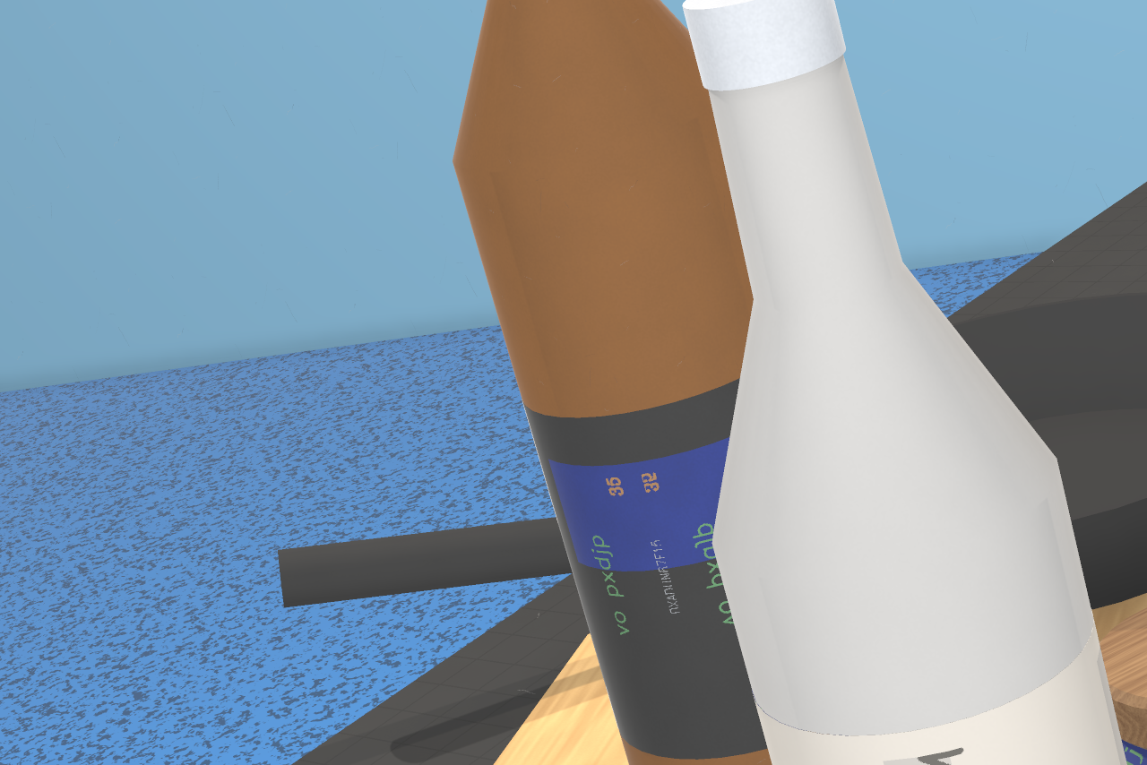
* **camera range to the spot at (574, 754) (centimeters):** 92.1
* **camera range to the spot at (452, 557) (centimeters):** 97.4
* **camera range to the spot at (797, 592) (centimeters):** 53.6
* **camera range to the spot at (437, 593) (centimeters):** 287.5
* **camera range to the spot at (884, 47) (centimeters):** 342.6
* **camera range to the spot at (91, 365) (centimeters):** 414.3
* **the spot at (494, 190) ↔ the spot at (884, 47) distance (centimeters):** 273.2
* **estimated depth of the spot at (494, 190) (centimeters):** 75.6
